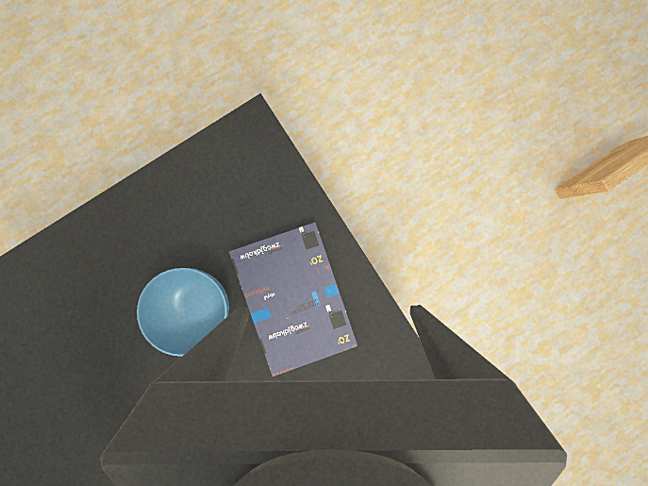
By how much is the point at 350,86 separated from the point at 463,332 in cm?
134.1

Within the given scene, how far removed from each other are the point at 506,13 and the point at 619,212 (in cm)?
115.6

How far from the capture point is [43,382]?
44.1 cm

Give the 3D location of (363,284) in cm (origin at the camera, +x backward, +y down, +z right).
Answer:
(-45.2, 7.7, 7.6)

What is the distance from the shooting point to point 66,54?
1116 mm

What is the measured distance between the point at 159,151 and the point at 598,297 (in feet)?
7.53

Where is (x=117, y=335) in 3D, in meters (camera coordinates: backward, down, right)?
(-0.442, 0.167, -0.375)

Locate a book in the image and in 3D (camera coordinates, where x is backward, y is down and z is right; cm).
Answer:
(293, 298), at (-43.0, 9.8, -5.3)

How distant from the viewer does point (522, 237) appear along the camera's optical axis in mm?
1196

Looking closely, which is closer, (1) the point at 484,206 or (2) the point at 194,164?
(2) the point at 194,164

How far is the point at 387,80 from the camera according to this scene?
1.16 m

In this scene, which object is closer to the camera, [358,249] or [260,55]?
[358,249]

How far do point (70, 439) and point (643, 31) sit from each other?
264.5cm

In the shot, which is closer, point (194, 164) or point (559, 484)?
point (194, 164)

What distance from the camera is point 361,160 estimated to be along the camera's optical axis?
3.823 ft

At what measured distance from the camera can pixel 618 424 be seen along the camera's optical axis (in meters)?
1.23

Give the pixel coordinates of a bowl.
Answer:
(180, 309)

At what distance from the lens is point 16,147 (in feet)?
3.68

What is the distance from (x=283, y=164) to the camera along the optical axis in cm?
44.2
